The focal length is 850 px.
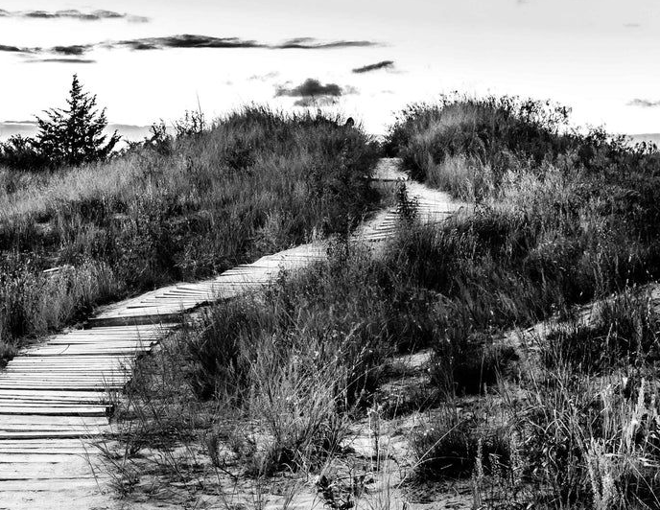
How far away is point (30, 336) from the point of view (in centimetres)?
940

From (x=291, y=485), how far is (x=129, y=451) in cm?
121

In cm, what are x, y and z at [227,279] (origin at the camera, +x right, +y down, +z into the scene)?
(-134, 32, 1105)

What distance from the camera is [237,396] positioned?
6.27 m

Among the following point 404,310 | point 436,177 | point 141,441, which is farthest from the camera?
point 436,177

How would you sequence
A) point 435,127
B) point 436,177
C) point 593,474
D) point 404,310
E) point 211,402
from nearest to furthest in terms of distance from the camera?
point 593,474, point 211,402, point 404,310, point 436,177, point 435,127

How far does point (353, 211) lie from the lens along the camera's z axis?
48.9 ft

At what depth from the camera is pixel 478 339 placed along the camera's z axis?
6.68 meters

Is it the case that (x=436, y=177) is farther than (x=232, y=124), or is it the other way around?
(x=232, y=124)

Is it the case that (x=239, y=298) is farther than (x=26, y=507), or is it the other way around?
(x=239, y=298)

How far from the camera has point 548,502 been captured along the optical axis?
4.00 m

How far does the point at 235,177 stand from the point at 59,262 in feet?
18.9

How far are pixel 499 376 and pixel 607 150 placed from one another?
13280 millimetres

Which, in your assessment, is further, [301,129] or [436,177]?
[301,129]

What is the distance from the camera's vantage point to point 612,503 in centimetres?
397

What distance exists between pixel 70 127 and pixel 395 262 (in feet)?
110

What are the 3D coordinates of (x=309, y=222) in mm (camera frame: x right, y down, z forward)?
(-369, -530, 14505)

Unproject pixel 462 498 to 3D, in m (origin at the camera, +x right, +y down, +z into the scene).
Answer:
(0.69, 1.27, 4.49)

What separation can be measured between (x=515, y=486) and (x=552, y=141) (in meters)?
16.7

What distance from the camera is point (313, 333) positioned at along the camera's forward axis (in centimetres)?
703

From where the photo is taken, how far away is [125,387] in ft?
21.5

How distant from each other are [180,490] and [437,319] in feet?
10.5

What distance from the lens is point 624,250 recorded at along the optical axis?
28.4 ft
